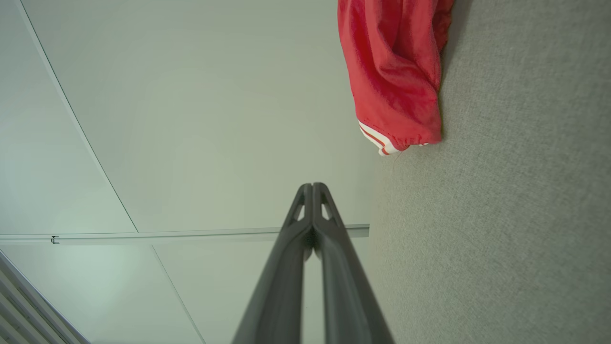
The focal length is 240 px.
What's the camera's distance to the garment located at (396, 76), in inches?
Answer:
The depth is 7.9 inches.
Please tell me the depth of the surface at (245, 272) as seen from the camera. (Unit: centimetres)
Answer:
Looks like 68.0 centimetres.
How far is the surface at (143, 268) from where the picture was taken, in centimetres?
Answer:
Estimated at 68.2 centimetres.
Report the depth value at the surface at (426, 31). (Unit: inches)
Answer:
Approximately 6.8 inches.
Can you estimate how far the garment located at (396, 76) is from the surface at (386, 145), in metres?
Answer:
Roughly 0.062 metres in a straight line.
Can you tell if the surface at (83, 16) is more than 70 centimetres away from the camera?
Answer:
Nope.
